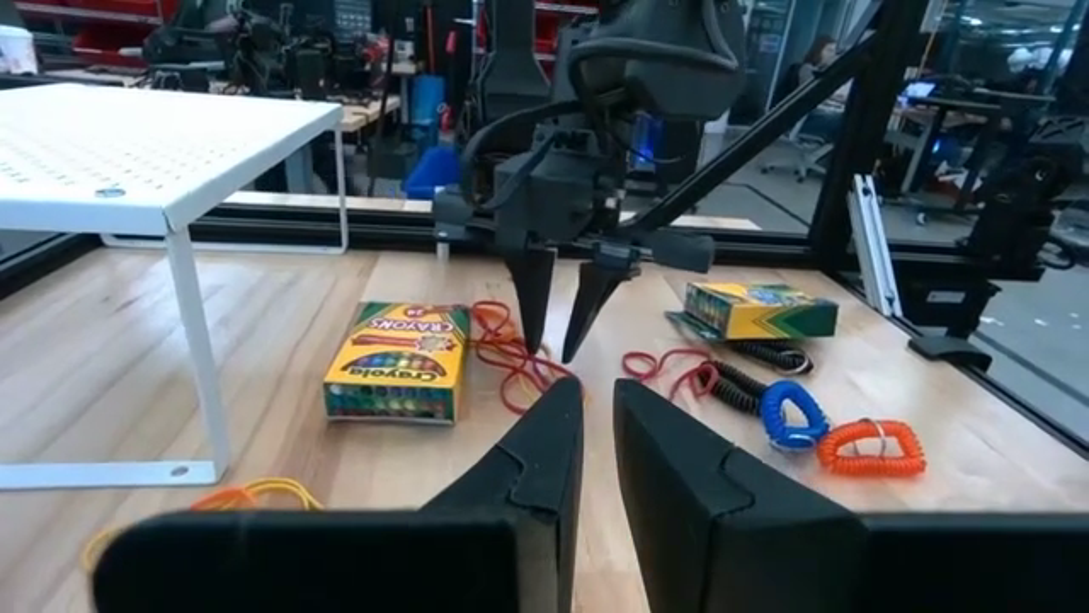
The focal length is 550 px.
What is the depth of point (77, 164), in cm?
24.1
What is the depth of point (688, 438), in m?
0.077
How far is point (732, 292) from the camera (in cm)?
46.4
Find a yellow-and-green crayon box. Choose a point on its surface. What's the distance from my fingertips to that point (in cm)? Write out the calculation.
Where the fingertips would meet: pixel (600, 408), depth ≈ 11.0 cm
Yellow-and-green crayon box: pixel (751, 312), depth ≈ 41.4 cm
Ahead = object depth − fingertip depth = 41.4 − 11.0 = 30.4 cm
Right of the fingertips ≈ 14.2 cm
Down from the fingertips ≈ -1.8 cm
Straight-line distance = √(ahead² + right² + down²) = √(30.4² + 14.2² + (-1.8)²) = 33.6 cm
